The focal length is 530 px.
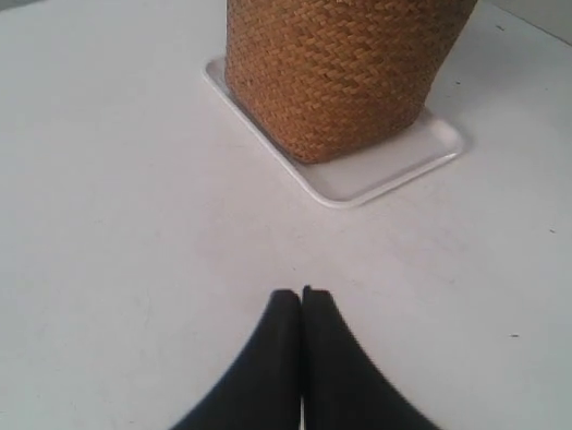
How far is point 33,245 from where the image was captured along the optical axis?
43.2 centimetres

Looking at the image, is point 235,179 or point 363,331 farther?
point 235,179

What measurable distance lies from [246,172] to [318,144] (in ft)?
0.241

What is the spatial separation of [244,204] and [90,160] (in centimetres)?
15.2

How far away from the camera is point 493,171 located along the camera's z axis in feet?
1.756

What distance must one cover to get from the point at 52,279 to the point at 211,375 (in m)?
0.145

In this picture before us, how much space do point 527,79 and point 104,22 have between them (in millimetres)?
543

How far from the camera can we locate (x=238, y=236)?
0.451 metres

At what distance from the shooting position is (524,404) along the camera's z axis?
1.196 feet

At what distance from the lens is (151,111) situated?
1.835 feet

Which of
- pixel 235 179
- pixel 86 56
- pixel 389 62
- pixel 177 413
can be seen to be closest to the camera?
pixel 177 413

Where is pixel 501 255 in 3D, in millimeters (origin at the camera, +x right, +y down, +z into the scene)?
(183, 34, 457)

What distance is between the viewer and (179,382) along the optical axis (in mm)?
360

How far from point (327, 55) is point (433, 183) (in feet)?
0.591

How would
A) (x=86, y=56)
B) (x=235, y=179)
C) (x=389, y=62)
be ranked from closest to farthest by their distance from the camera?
(x=389, y=62) < (x=235, y=179) < (x=86, y=56)

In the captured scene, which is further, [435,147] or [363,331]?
[435,147]

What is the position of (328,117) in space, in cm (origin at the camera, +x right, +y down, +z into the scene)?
(3.7, -8.5, 46.2)

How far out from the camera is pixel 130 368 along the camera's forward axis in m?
0.365

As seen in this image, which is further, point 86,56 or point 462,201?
point 86,56

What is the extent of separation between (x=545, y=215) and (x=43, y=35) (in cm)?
59.0

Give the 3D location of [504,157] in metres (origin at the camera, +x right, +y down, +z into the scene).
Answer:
(0.227, -0.060, 0.554)

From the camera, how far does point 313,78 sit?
43.1cm

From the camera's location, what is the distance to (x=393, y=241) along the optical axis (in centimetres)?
45.9
